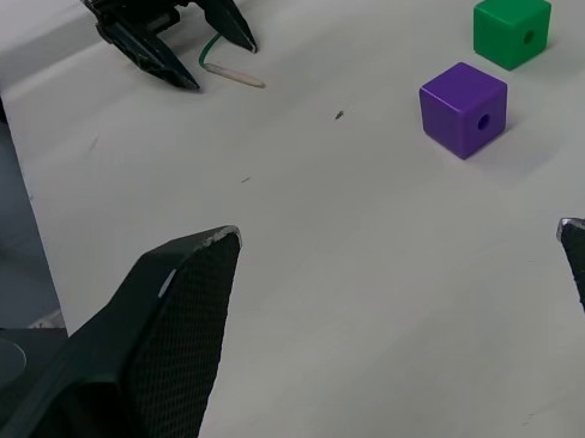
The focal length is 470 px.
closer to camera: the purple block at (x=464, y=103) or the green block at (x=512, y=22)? the purple block
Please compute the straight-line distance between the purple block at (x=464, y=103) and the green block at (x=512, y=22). 6.9 cm
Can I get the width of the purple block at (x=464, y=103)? 4.2 cm
